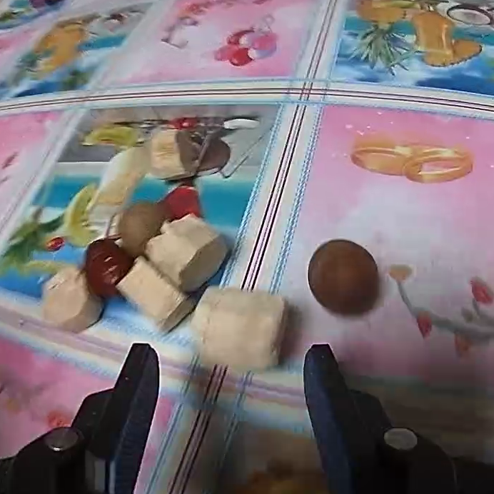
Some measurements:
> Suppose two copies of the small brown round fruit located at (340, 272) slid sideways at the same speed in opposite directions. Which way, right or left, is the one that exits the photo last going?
Left.
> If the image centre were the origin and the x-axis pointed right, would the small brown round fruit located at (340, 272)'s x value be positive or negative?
Positive.
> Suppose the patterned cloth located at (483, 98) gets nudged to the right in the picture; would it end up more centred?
No.
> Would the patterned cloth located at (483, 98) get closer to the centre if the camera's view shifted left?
No.
